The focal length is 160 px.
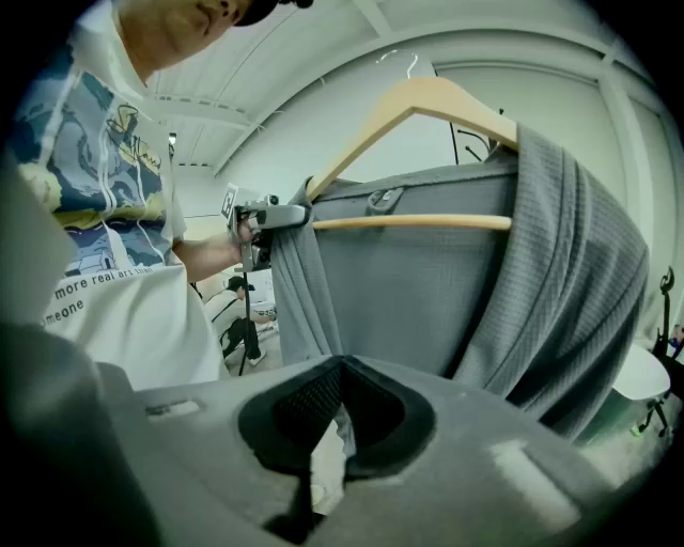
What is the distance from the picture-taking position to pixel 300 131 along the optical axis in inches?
50.74

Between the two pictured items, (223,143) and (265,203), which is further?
(223,143)

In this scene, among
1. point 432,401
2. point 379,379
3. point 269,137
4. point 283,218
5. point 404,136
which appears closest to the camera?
point 432,401

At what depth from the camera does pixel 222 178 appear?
2274mm

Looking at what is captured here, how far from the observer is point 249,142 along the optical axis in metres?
1.740

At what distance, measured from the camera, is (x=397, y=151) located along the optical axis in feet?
3.037

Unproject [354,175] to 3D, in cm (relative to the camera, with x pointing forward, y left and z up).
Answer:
(111.4, -8.3, 73.9)

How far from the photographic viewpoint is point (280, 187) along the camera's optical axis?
1.535 m

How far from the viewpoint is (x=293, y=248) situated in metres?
0.208

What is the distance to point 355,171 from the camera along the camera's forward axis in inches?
43.39

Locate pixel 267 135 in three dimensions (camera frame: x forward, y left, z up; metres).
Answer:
(1.532, 0.938, 1.715)

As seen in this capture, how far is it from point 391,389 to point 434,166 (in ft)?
3.949

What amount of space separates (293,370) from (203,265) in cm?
34.4

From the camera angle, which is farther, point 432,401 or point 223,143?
point 223,143

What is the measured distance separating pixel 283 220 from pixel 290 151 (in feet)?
5.787

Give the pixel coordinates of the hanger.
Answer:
(429, 98)

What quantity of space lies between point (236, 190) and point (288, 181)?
1556 mm

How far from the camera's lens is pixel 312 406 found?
0.236ft
